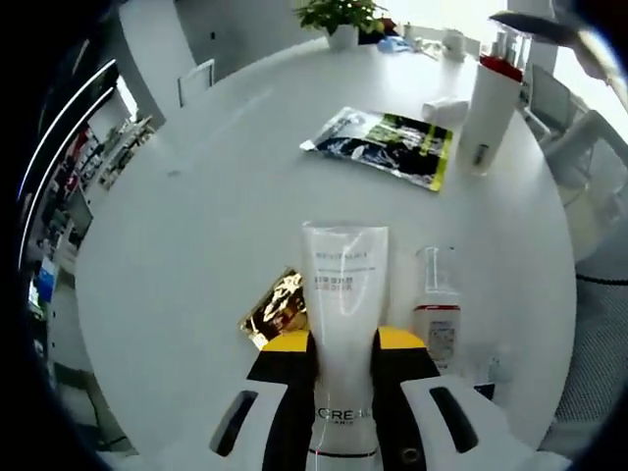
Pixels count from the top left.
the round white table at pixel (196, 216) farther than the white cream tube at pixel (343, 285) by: 9 centimeters
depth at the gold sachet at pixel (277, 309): 14 centimeters
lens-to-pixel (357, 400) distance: 9 centimeters
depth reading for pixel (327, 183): 20 centimeters
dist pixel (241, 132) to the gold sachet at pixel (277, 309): 29 centimeters
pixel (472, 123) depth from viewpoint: 13 centimeters
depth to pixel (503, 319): 11 centimeters
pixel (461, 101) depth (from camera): 21 centimeters
